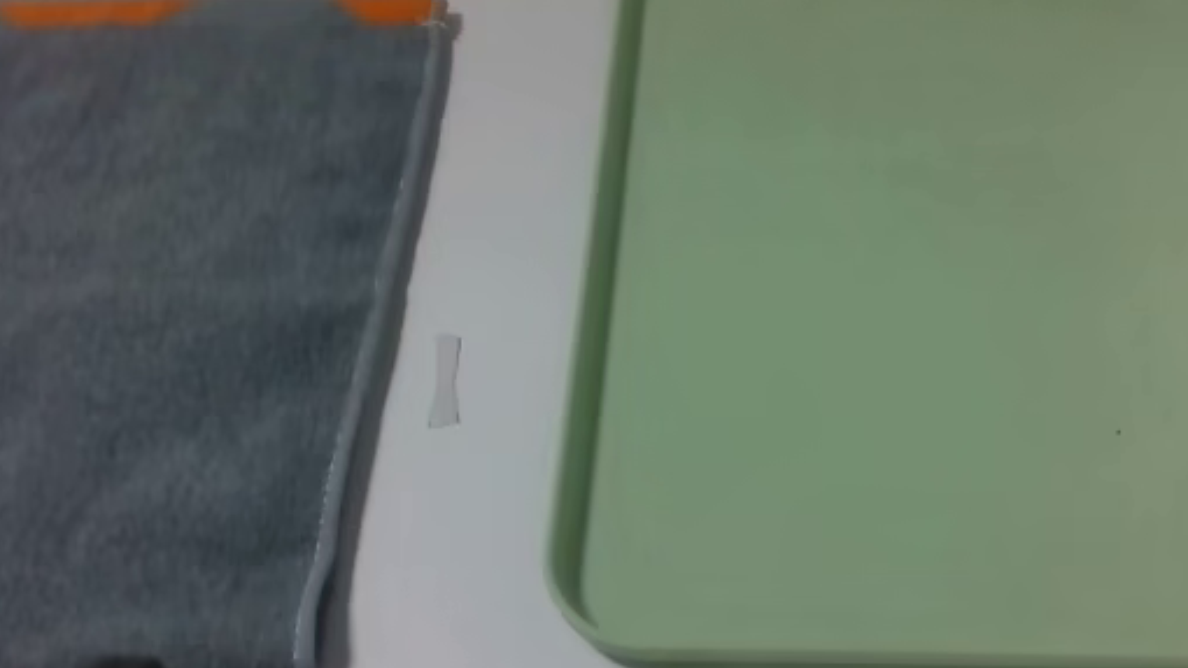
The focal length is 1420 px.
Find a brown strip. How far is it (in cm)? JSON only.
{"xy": [380, 8], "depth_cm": 60.4}
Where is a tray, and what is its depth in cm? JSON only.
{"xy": [986, 361], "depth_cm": 47.3}
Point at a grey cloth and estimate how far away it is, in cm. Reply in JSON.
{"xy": [173, 205], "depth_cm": 53.4}
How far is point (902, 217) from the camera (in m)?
0.52
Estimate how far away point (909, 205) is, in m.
0.52
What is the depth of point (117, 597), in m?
0.43
